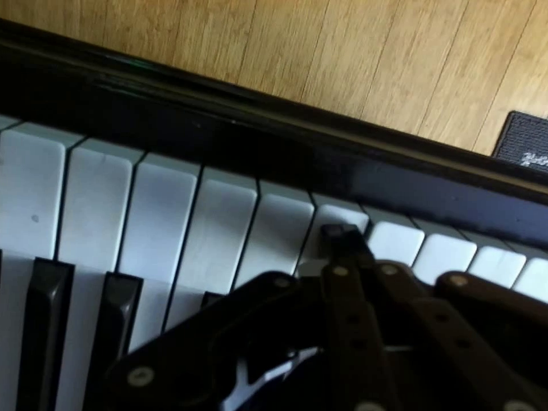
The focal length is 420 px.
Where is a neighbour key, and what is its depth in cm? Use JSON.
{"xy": [395, 242], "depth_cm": 16.4}
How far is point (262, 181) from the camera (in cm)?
16.9
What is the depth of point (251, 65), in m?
0.83
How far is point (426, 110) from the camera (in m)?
0.85
